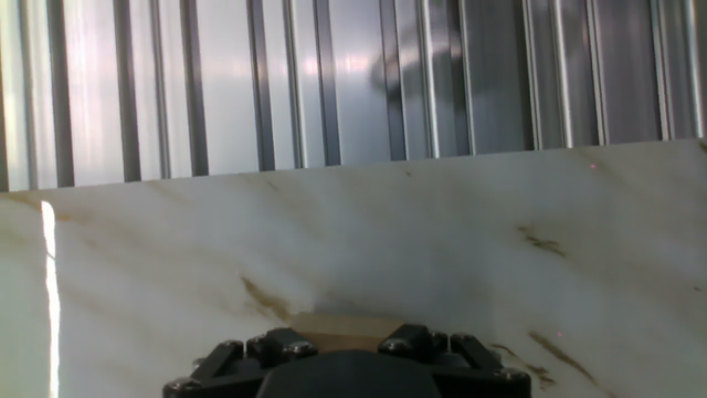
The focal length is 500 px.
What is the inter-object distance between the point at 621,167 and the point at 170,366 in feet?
0.950

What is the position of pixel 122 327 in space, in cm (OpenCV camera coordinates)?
(-13.7, 7.8, 29.3)

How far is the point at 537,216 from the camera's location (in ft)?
0.972

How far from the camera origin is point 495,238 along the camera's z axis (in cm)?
29.6

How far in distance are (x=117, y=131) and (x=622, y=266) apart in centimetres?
31.0

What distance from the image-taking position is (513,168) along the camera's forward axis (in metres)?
0.297

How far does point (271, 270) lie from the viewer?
295 millimetres

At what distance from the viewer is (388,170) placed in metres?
0.297

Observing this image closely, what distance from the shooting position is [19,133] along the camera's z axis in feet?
0.978

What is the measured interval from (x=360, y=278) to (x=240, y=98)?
0.423 feet

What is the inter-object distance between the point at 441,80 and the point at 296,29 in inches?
3.64

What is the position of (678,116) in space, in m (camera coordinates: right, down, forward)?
(0.193, -0.047, 0.300)

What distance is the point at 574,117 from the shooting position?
301 millimetres

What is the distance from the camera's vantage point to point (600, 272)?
29.5 centimetres

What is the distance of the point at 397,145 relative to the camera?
0.983ft

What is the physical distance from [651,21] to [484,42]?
102mm

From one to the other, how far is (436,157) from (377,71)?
6.3cm

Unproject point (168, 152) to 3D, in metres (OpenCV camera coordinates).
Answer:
(-0.112, -0.025, 0.299)
